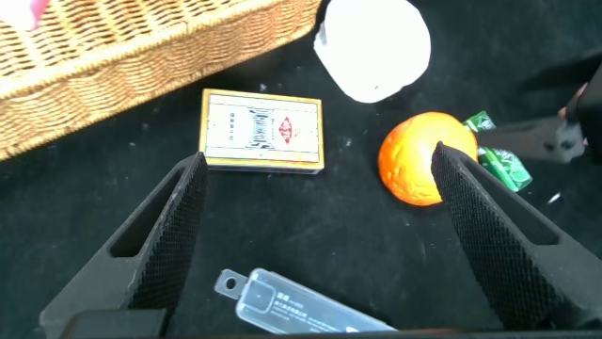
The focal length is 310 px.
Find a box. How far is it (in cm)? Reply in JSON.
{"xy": [261, 131], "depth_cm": 23.9}
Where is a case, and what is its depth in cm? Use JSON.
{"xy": [301, 306], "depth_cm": 21.5}
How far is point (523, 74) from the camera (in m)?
0.344
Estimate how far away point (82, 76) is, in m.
0.182
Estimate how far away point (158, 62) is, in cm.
21.0
